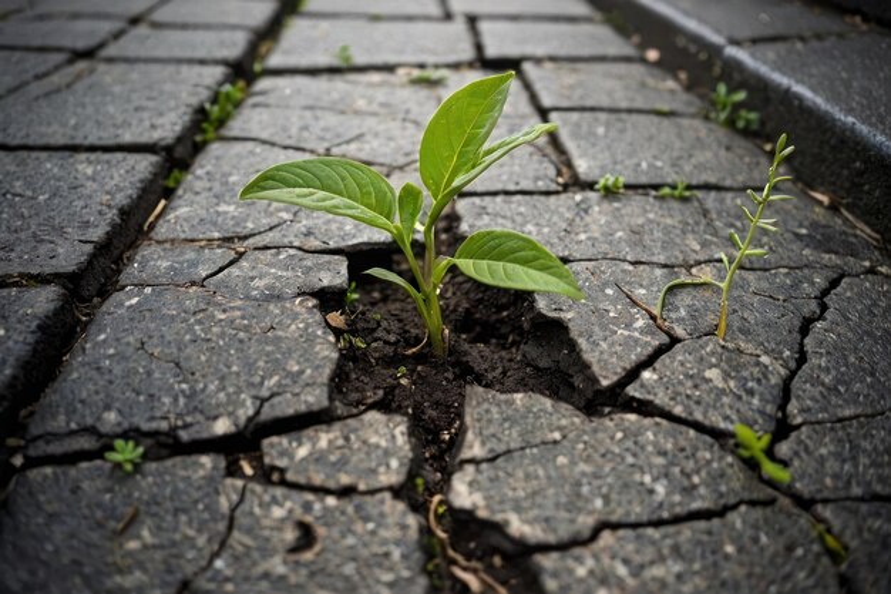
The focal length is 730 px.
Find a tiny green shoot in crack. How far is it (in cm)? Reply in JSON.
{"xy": [443, 184], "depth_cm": 25.9}
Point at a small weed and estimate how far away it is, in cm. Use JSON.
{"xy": [739, 242], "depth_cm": 27.5}
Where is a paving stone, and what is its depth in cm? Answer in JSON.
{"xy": [602, 479], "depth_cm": 23.3}
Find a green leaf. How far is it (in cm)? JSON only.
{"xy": [329, 190], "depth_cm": 24.7}
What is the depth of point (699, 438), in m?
0.245
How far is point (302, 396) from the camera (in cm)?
25.2
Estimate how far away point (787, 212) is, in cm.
36.1
